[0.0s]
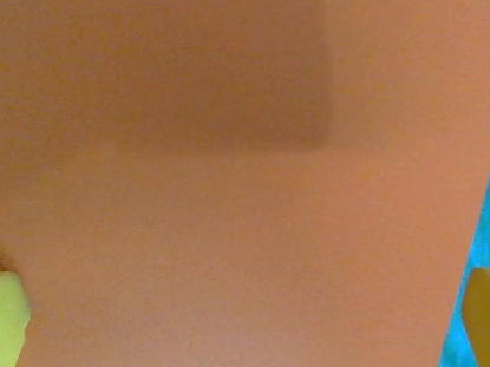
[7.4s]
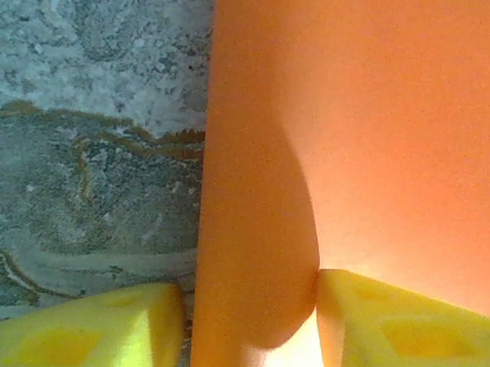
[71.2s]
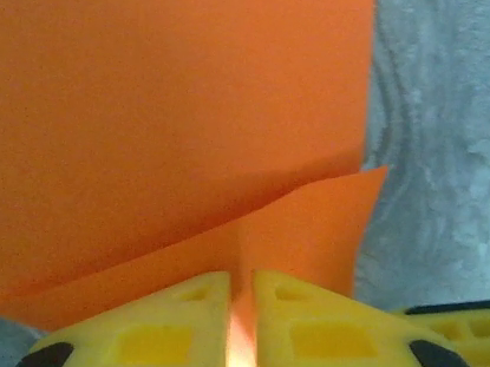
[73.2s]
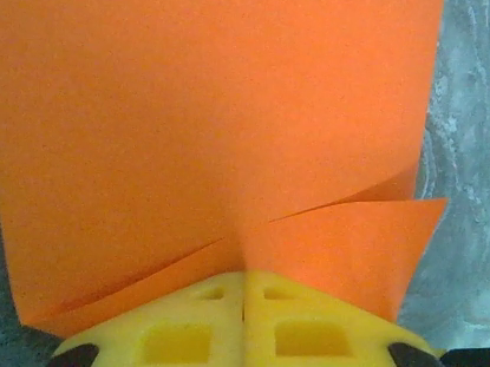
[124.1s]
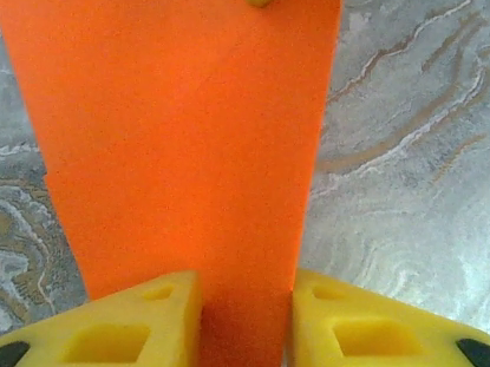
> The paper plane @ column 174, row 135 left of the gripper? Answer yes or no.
Yes.
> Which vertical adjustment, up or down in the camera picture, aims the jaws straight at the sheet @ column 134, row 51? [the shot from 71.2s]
It's up.
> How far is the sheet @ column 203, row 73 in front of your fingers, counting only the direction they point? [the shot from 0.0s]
0.027m in the pointing direction.
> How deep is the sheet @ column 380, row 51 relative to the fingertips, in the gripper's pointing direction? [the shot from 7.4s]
The sheet @ column 380, row 51: 0.010m.
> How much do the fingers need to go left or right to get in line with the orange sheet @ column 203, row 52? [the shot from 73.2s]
For the orange sheet @ column 203, row 52: 0.006m left.
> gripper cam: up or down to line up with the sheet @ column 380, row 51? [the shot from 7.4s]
Move up in the image.
